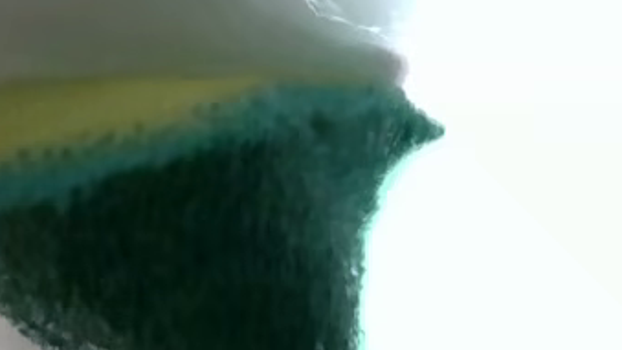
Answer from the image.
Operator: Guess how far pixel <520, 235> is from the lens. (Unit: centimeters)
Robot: About 11.4 centimeters.
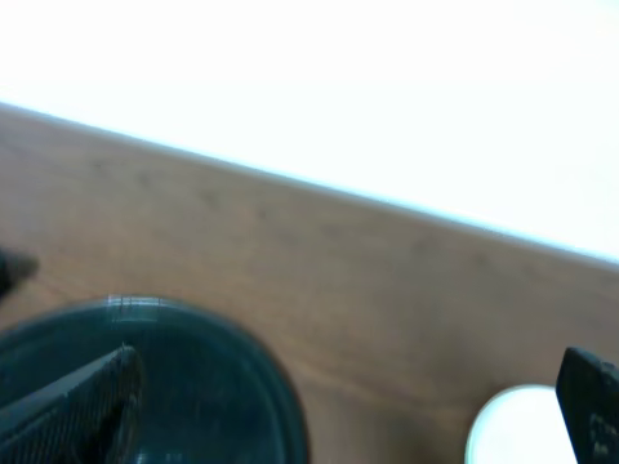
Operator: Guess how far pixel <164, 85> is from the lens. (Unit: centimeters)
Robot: About 66.9 centimeters.
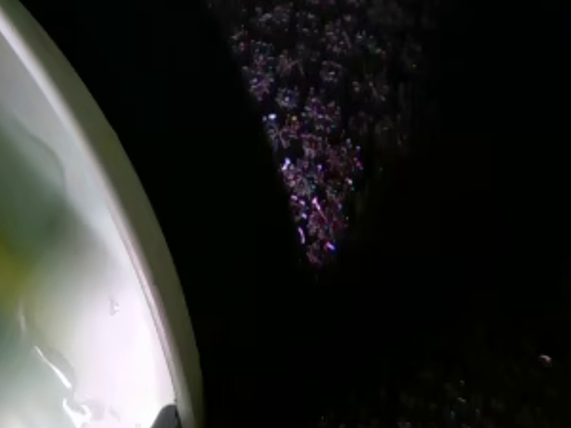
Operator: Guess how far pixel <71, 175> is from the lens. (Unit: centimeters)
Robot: About 8.9 centimeters.
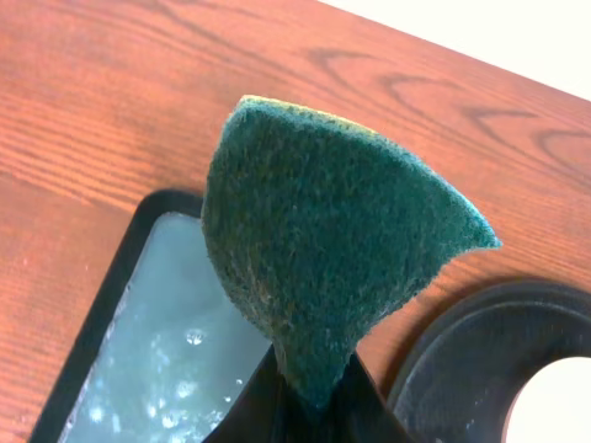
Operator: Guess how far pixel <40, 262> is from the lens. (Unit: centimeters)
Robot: About 31.9 centimeters.
